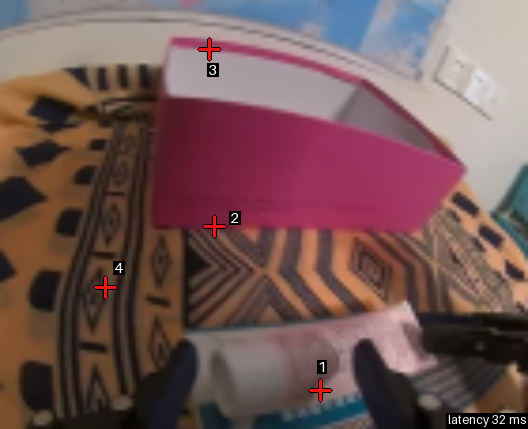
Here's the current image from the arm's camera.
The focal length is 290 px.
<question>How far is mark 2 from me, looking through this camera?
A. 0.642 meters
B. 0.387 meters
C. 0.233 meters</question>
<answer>C</answer>
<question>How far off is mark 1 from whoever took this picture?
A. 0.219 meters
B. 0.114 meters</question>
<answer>B</answer>
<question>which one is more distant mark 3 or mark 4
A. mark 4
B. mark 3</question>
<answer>B</answer>
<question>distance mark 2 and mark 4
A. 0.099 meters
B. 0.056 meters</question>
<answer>A</answer>
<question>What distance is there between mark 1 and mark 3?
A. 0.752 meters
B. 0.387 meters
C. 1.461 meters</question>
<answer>B</answer>
